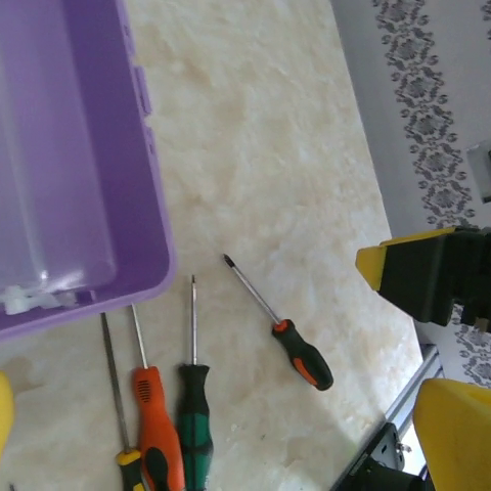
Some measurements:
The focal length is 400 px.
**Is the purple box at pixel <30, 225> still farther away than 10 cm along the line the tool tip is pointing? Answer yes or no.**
Yes

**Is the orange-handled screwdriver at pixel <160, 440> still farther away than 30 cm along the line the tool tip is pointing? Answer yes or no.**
No

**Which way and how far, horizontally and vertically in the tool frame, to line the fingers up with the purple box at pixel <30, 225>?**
Left by 12.8 cm / down by 3.6 cm

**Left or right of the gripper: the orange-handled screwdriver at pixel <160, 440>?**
left

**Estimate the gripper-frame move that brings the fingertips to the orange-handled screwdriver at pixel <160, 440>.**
Left by 4.0 cm / down by 18.6 cm / forward by 13.5 cm

